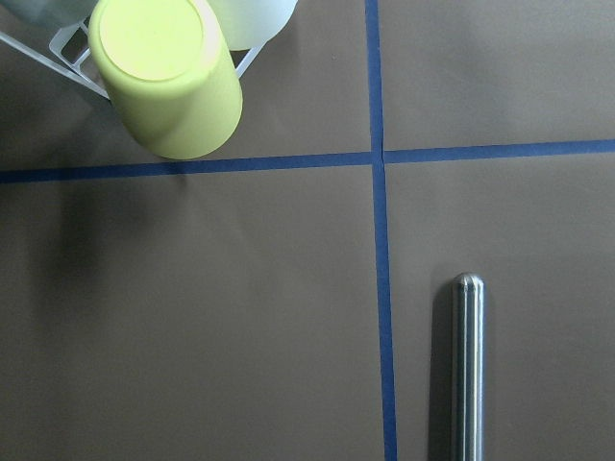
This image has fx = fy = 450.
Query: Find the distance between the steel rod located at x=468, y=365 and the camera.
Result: The distance from the camera to the steel rod located at x=468, y=365 is 34cm.
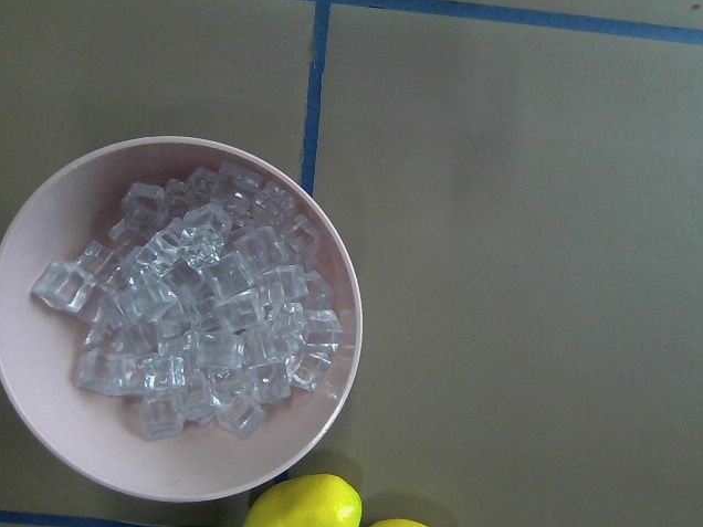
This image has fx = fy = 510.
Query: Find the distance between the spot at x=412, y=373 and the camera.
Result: The distance from the camera to the spot at x=412, y=373 is 38cm.
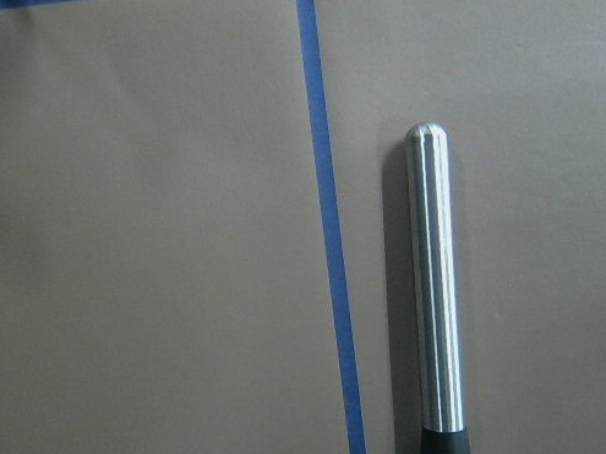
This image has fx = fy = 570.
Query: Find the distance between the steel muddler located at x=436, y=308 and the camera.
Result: The distance from the camera to the steel muddler located at x=436, y=308 is 33cm.
